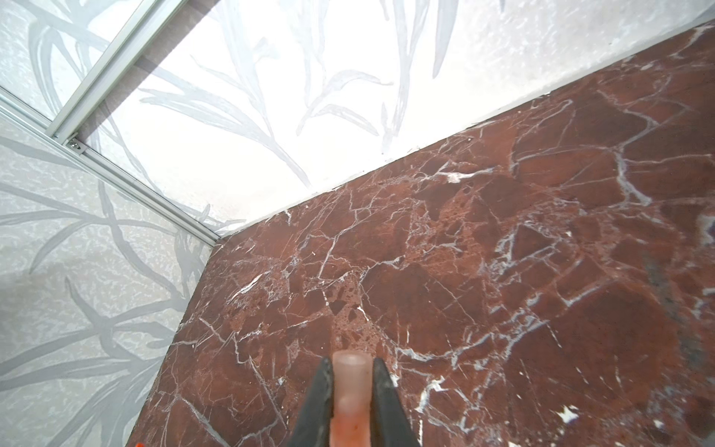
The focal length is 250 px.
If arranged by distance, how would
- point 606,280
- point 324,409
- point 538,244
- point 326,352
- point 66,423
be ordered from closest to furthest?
point 324,409
point 606,280
point 538,244
point 326,352
point 66,423

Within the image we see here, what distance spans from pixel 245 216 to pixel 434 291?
0.580m

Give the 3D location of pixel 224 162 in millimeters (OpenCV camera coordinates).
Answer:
(-290, -139, 591)

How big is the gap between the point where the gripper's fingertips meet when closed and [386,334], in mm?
247

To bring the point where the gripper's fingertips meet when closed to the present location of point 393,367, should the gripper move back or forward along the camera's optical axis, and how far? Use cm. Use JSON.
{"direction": "forward", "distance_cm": 20.2}

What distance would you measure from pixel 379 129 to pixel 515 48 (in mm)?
243

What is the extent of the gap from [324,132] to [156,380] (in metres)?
0.607

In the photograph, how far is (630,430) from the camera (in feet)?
0.608

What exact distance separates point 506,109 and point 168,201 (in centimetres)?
82.0

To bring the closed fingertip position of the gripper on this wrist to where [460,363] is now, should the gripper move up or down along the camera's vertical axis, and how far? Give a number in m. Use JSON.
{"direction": "down", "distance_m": 0.085}

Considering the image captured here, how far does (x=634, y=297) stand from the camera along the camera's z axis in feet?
0.729

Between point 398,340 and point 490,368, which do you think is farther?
point 398,340

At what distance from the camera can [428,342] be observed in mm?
291

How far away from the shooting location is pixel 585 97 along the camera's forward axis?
35.7 cm

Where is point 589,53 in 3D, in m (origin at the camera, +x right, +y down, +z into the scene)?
(0.379, -0.253, 0.394)

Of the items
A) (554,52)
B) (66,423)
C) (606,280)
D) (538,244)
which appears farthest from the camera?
(66,423)

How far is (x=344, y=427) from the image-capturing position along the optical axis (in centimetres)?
8.8

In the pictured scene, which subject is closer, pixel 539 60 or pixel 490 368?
pixel 490 368

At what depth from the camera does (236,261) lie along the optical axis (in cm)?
62.6

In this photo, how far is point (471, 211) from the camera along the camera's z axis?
1.162ft

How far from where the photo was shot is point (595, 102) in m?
0.343

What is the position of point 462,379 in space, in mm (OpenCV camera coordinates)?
(116, 146, 256)

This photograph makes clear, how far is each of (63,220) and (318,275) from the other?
563 mm

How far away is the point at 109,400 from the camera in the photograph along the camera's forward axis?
516mm

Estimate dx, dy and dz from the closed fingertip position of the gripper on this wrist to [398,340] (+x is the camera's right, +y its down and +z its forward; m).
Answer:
(0.063, 0.083, 0.216)

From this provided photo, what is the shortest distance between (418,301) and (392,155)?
1.020 ft
